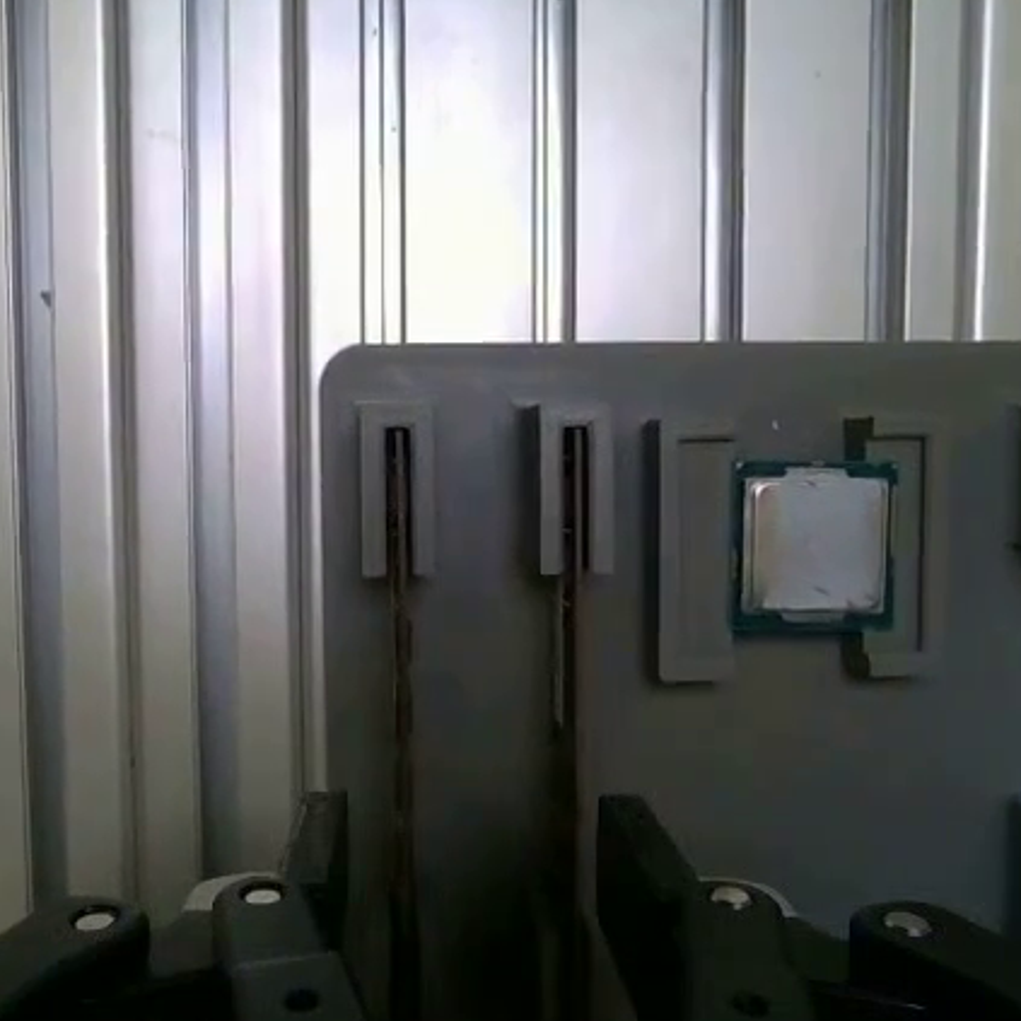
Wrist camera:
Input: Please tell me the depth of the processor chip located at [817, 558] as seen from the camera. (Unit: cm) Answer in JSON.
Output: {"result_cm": 20.5}
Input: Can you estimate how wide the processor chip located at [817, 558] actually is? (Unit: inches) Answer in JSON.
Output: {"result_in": 1.3}
